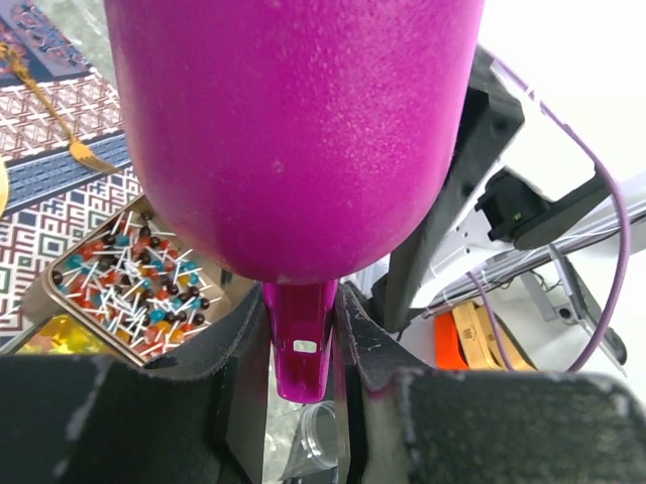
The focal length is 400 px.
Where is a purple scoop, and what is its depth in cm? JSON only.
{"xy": [293, 125], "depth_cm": 6.3}
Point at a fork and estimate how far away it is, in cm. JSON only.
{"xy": [82, 151], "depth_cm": 47.1}
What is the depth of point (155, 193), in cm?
8.1
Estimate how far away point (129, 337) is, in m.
0.40
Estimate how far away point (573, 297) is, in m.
0.75
